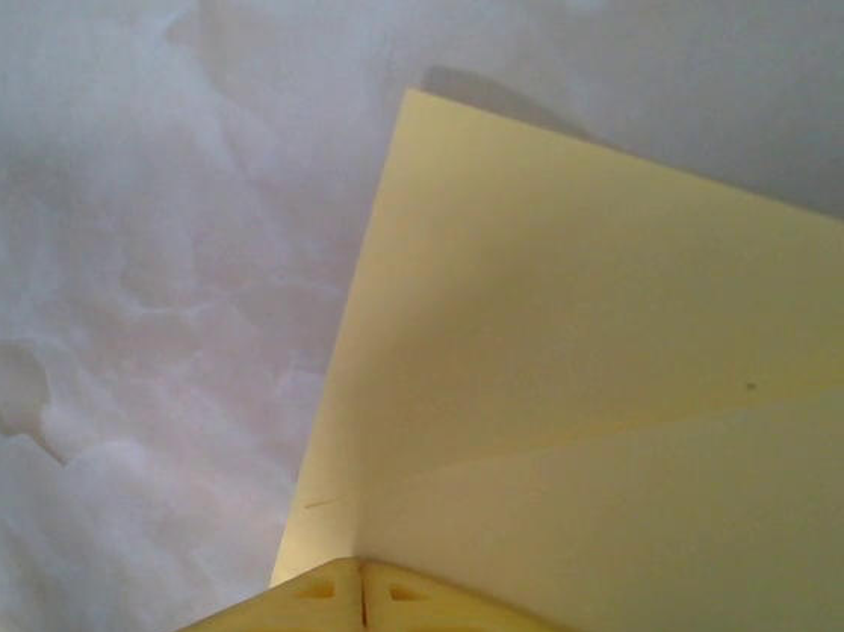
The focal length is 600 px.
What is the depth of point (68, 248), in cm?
11.8
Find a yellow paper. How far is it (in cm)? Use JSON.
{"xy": [580, 421], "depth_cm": 6.8}
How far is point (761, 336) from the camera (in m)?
0.056
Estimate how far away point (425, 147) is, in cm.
7.1
